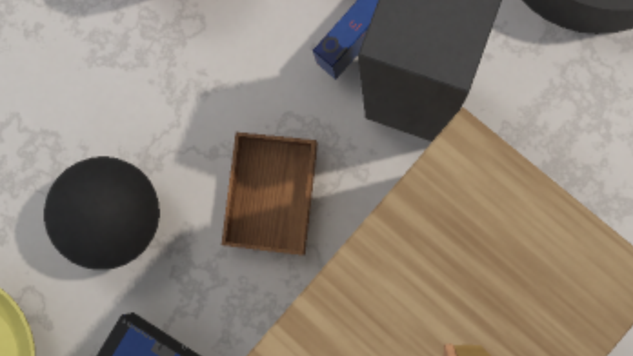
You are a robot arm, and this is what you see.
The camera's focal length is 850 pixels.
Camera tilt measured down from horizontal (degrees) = 83
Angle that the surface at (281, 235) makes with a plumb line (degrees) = 90
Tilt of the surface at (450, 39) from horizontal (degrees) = 0
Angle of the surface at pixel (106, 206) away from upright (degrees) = 68
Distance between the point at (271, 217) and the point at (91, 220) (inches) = 4
